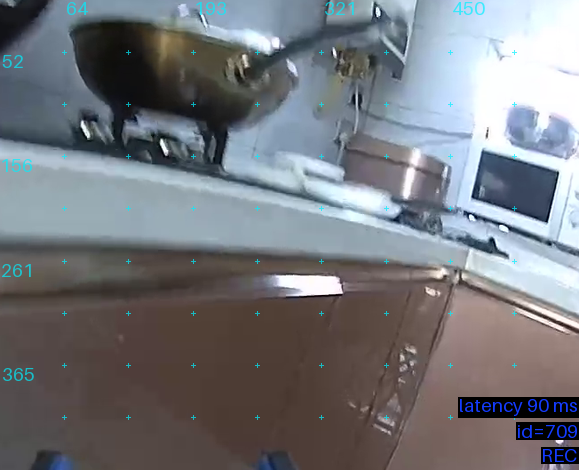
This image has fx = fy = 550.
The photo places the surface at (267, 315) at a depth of 48.9 centimetres.
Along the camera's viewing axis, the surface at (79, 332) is 30.4 centimetres out.
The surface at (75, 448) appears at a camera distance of 32.5 centimetres.
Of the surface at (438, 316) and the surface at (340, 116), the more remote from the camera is the surface at (340, 116).
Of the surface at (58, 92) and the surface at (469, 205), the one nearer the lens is the surface at (58, 92).
